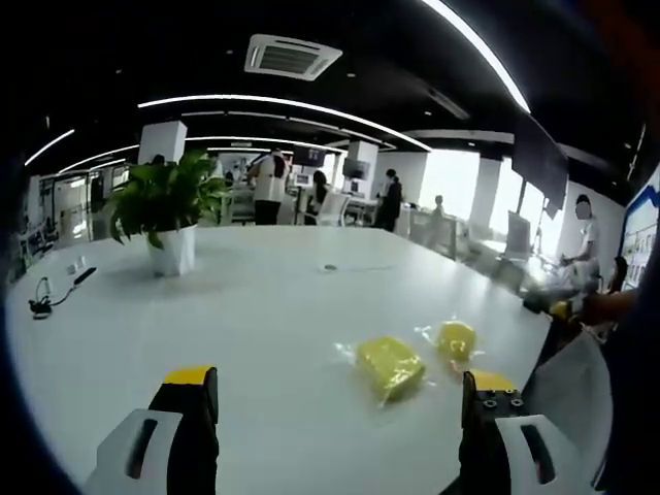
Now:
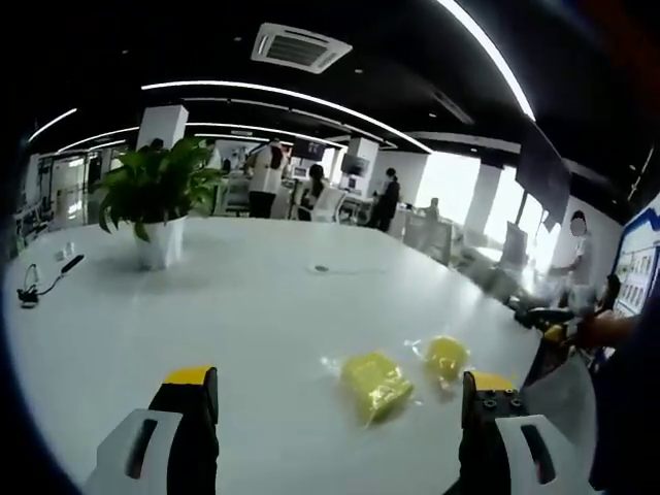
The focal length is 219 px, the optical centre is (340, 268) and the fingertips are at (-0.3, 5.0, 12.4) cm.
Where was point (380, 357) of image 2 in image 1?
[392, 341]
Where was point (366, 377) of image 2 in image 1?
[380, 360]
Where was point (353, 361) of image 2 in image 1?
[366, 345]
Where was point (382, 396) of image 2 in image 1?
[395, 378]
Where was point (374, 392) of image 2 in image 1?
[388, 374]
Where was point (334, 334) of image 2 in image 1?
[346, 324]
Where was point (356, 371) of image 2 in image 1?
[369, 354]
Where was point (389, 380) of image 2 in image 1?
[402, 361]
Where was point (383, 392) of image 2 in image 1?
[396, 374]
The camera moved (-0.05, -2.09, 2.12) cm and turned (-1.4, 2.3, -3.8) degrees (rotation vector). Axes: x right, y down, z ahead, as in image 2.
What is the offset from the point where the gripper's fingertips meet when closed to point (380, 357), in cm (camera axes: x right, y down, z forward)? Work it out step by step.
In image 1: (392, 341)
Lens distortion: too large to triangulate
Estimated depth ≈ 29.5 cm
Right of the camera ≈ 5.7 cm
Down from the camera ≈ 12.9 cm
From the fingertips = (right, down, depth) - fingertips = (5.7, 12.9, 29.5) - (-0.3, 5.0, 12.4) = (6.0, 7.9, 17.1) cm
Between the fingers? no
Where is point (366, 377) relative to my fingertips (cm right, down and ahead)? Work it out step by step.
In image 1: (380, 360)
Lens distortion: too large to triangulate
Estimated depth ≈ 26.0 cm
Right of the camera ≈ 3.3 cm
Down from the camera ≈ 14.3 cm
From the fingertips = (right, down, depth) - fingertips = (3.3, 14.3, 26.0) - (-0.3, 5.0, 12.4) = (3.6, 9.3, 13.6) cm
Between the fingers? no
